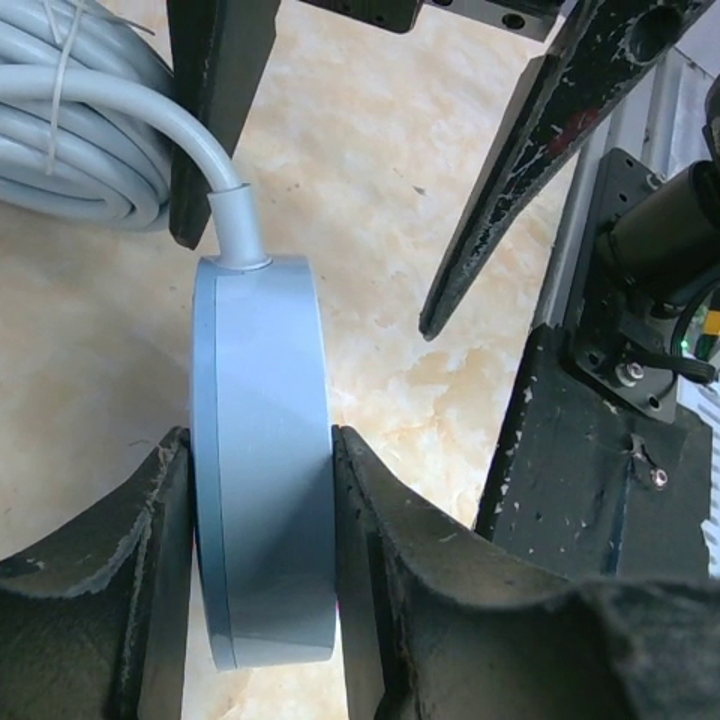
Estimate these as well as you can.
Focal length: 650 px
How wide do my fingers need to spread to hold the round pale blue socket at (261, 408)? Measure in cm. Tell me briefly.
Just about 2.6 cm.
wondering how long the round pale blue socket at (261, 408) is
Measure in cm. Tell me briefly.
Roughly 8.6 cm.
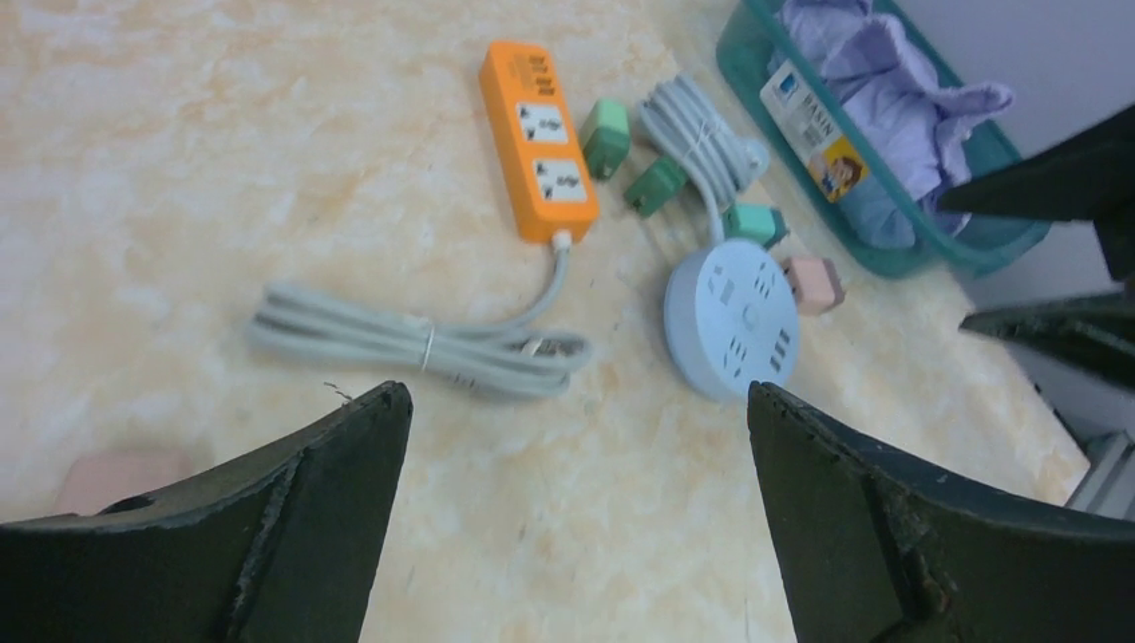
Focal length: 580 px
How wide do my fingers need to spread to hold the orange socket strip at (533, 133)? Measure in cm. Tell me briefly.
Just about 5.6 cm.
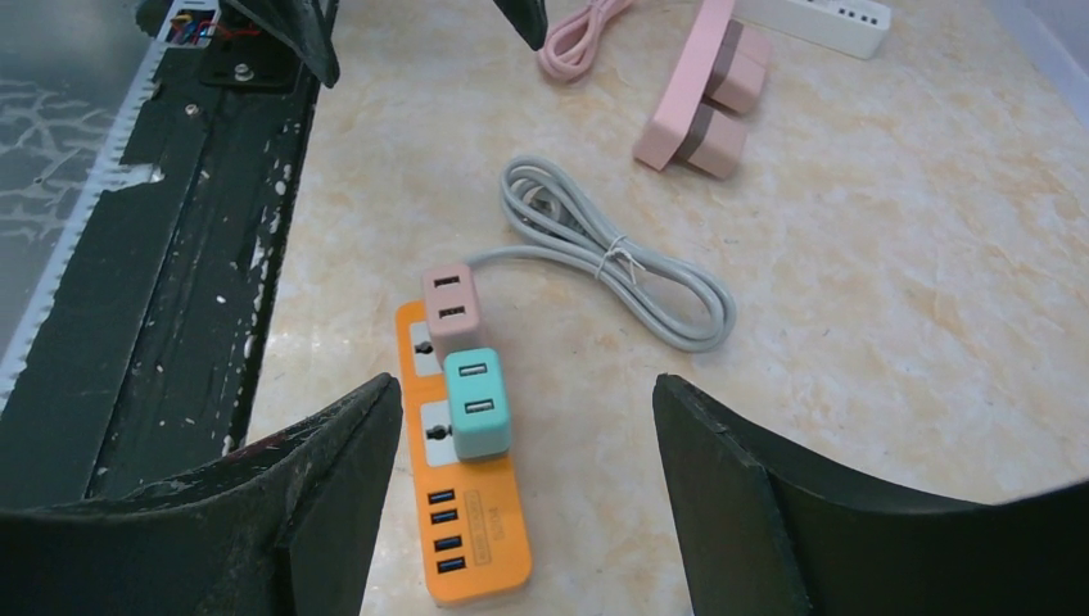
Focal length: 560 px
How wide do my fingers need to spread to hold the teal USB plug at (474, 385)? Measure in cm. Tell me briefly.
Just about 2.5 cm.
